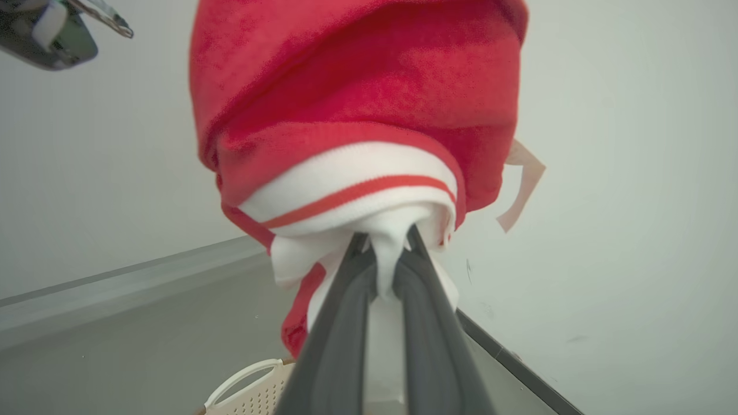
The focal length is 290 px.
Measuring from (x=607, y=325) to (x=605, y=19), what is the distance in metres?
0.587

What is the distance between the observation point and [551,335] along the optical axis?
0.663m

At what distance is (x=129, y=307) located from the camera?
0.708m

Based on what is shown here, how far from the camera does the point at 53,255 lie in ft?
2.093

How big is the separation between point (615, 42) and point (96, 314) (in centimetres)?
124.3

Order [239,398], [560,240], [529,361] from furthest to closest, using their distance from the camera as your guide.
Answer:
[529,361] > [560,240] > [239,398]

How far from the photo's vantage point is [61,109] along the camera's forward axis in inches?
21.43

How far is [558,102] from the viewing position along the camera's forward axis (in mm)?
597

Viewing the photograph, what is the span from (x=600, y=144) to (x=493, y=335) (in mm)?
539

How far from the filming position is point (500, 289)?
2.442ft

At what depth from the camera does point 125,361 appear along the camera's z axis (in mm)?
596

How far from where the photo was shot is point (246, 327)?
0.720 meters

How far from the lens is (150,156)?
0.659 meters

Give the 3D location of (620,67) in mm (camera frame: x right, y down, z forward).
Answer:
(444, -248, 513)

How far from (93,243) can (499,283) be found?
100.1cm

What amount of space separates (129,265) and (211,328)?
27.6cm

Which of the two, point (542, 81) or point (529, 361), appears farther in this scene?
point (529, 361)

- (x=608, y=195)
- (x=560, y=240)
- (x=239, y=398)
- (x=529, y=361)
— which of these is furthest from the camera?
(x=529, y=361)

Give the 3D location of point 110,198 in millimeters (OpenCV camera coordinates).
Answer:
(-581, -20, 651)

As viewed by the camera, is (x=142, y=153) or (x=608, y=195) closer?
(x=608, y=195)

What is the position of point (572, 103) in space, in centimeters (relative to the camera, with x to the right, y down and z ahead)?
(40.1, -20.4, 57.8)

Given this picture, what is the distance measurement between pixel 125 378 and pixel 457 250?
2.729 feet
